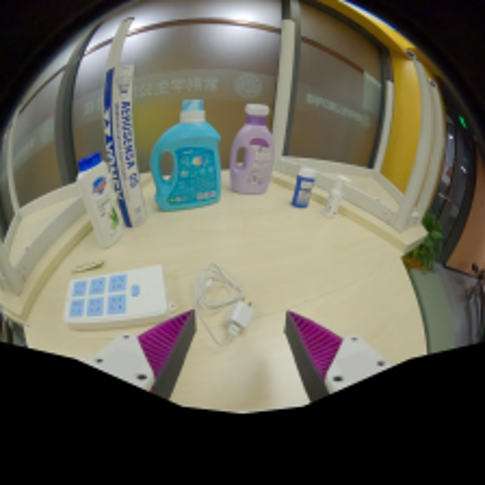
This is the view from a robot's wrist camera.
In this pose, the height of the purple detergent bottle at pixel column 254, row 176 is 25.9 cm.
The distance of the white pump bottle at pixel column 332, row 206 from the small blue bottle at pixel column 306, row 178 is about 11.0 cm.
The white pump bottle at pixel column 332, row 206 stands 12.3 cm high.
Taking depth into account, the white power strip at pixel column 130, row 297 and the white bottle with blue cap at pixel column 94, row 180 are 23.3 cm apart.
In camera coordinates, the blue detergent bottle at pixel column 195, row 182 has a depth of 44.2 cm.
